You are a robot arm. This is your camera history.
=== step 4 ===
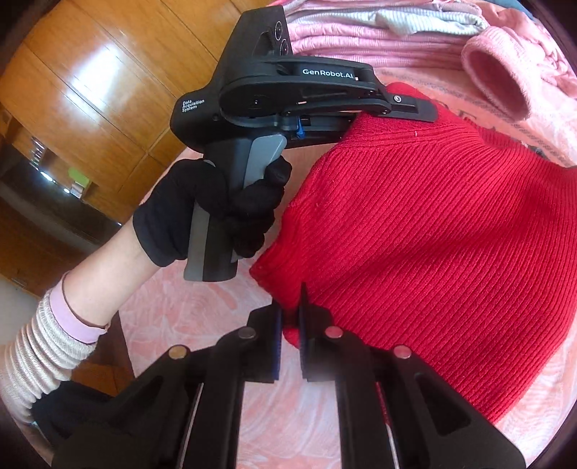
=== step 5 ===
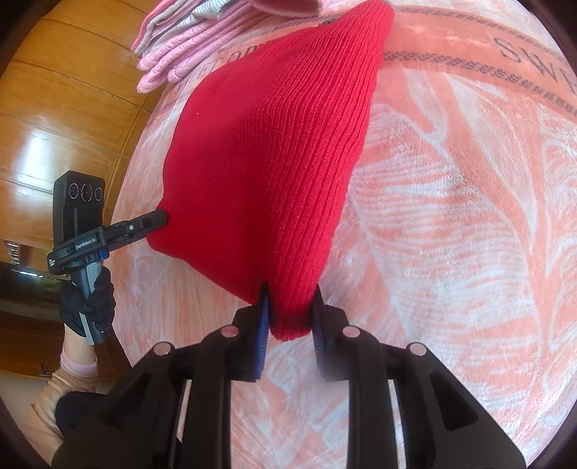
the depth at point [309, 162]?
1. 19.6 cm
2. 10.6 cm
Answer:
2
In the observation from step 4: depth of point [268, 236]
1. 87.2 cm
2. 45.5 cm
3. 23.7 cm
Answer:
3
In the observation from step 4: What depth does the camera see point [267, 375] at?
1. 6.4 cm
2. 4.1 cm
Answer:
1
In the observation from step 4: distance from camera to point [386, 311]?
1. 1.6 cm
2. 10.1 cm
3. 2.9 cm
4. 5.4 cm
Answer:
2
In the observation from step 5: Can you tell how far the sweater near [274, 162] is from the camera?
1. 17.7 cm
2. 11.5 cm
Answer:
2
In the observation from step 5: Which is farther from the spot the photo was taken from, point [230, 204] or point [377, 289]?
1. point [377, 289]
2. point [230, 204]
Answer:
2
